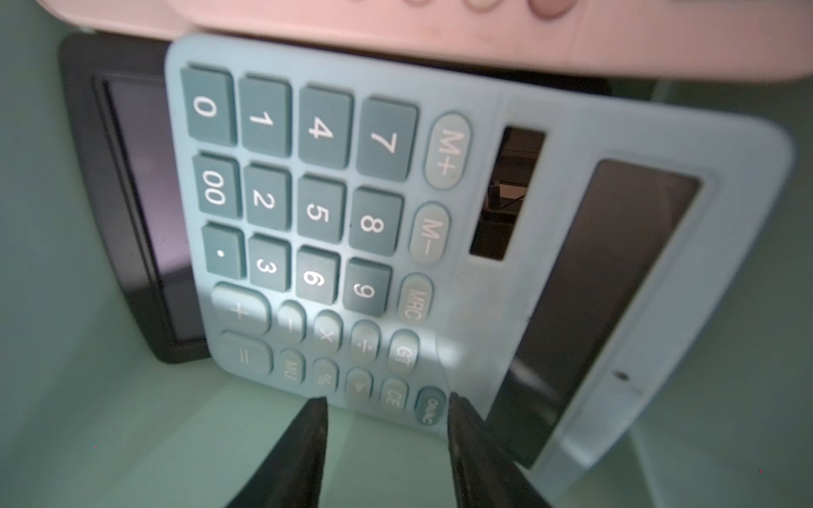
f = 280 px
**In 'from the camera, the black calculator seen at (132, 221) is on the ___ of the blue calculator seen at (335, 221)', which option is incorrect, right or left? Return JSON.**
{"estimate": "right"}

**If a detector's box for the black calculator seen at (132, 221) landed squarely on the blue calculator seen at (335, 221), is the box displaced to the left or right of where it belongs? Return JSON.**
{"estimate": "right"}

